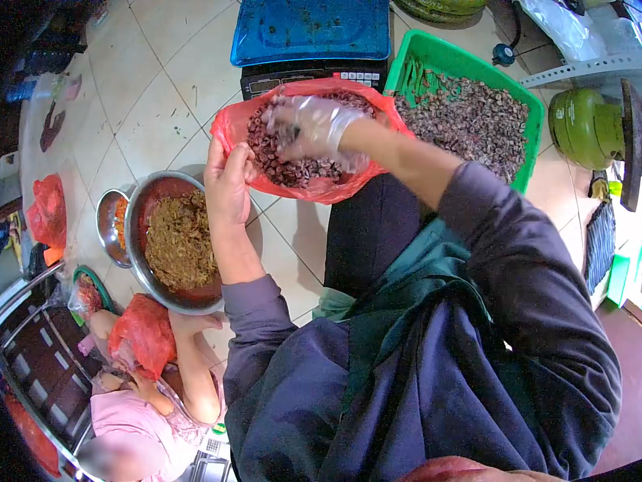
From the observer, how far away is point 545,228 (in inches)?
6.69

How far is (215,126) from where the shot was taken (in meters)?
0.272

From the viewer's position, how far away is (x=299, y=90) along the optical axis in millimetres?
344

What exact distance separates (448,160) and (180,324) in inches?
32.73

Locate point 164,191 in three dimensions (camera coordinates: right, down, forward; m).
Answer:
(-0.413, -0.131, 0.543)

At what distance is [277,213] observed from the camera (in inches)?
24.48

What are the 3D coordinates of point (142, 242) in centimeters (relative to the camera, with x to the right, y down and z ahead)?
(-52.7, -0.1, 58.2)

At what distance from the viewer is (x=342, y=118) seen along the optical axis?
271 millimetres

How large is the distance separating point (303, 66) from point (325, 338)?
1.689ft

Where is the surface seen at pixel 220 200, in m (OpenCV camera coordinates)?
(-0.122, -0.049, 0.279)

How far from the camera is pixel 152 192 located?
22.28 inches

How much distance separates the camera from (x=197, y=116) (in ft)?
1.858

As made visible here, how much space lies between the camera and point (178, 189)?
52.5 cm

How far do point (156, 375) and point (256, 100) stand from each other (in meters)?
0.894

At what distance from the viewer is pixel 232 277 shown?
12.43 inches
